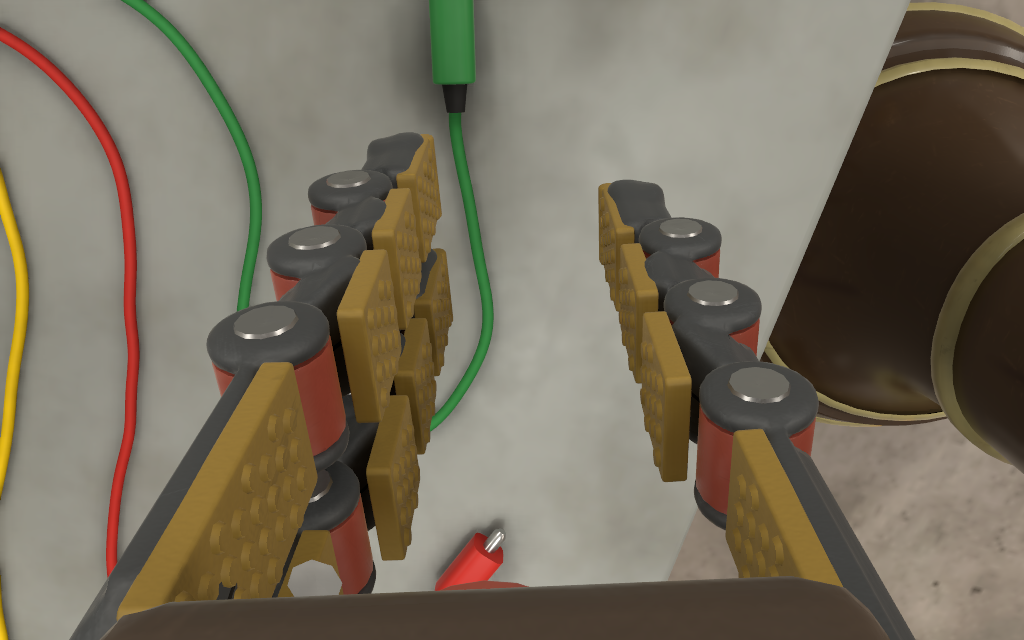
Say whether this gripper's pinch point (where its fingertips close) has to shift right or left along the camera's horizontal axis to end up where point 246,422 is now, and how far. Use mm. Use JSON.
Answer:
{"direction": "left", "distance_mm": 30}

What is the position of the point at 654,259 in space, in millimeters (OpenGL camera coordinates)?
(24, 10, -145)

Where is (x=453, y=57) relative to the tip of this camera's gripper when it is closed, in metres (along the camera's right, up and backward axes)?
(-0.020, 0.070, -0.093)

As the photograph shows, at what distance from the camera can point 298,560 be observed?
10.6 cm

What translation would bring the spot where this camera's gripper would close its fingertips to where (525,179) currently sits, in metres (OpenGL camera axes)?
(0.003, 0.037, -0.119)

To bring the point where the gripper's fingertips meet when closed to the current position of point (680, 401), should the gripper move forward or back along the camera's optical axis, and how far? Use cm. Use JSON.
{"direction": "back", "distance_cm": 5.4}

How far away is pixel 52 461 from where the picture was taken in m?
0.322

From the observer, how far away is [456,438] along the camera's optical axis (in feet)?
1.049

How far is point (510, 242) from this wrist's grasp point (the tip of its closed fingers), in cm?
12.7

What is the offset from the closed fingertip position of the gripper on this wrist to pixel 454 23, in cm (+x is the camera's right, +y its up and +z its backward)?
(-2.0, 8.0, -9.0)

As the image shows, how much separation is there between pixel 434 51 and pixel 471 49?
11 millimetres

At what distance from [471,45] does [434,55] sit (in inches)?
0.47

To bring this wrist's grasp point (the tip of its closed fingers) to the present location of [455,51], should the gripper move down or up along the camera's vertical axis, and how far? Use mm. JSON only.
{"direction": "up", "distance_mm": 72}

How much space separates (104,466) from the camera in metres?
0.323

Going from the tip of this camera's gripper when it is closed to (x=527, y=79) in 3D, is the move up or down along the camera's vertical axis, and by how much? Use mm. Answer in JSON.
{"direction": "up", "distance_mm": 68}

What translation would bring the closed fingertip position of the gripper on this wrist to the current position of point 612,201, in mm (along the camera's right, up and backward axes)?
(18, 13, -3)

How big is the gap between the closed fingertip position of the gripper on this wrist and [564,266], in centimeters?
13.1

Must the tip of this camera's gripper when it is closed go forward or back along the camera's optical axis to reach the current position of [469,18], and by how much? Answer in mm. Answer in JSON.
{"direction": "forward", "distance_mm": 91}

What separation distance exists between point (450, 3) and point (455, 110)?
0.106 feet

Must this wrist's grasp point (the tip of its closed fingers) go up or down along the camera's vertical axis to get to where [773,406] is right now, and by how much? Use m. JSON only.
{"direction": "down", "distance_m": 0.022}
